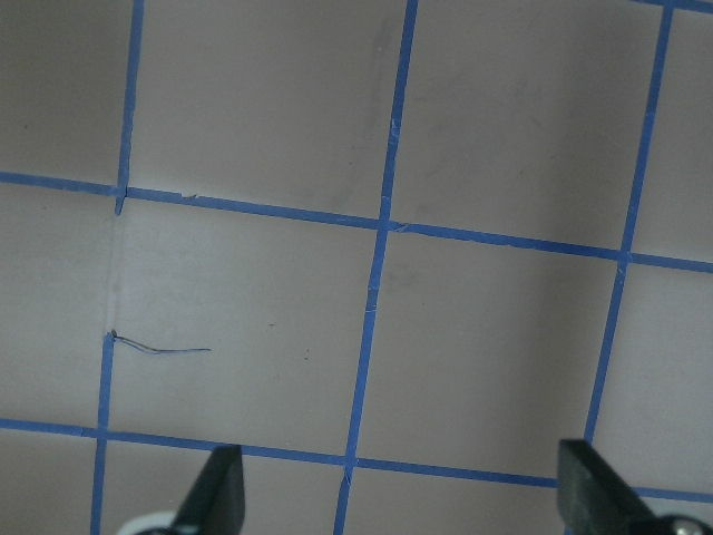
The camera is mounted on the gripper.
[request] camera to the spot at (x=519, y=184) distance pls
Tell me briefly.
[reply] Along the camera's viewing axis, the spot at (x=519, y=184) is 49.5 cm out.
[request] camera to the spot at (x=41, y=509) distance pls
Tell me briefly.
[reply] Along the camera's viewing axis, the spot at (x=41, y=509) is 52.1 cm out.
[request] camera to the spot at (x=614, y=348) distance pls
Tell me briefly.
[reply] Along the camera's viewing axis, the spot at (x=614, y=348) is 51.9 cm out.
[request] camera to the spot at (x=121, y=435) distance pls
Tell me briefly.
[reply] Along the camera's viewing axis, the spot at (x=121, y=435) is 51.4 cm out.
